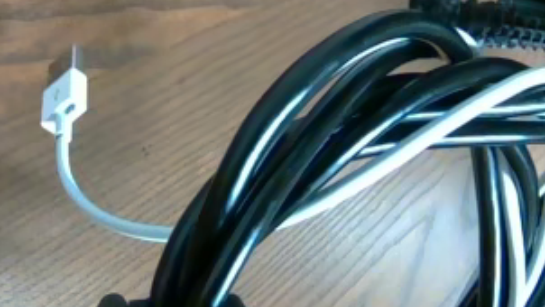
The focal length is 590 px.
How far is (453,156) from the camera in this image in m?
0.477

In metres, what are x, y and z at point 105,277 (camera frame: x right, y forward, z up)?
(-0.064, 0.218, -0.047)

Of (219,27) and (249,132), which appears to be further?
(219,27)

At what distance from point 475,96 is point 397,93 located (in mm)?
17

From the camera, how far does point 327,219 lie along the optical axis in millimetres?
338

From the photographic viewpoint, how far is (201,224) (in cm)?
8.9

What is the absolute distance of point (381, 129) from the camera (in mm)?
101

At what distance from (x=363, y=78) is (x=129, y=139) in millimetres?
152

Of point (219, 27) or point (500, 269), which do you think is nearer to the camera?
point (500, 269)

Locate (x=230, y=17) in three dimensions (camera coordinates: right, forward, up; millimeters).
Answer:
(-21, 286, 67)

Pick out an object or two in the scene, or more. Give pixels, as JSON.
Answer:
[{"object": "white plug", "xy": [65, 98]}]

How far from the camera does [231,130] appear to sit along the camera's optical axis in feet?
0.921

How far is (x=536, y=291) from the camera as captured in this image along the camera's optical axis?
0.448ft

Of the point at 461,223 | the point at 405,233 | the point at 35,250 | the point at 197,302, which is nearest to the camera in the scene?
the point at 197,302

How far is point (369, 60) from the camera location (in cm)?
10.0

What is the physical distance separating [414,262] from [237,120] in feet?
0.620

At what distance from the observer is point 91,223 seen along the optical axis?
21.5 centimetres
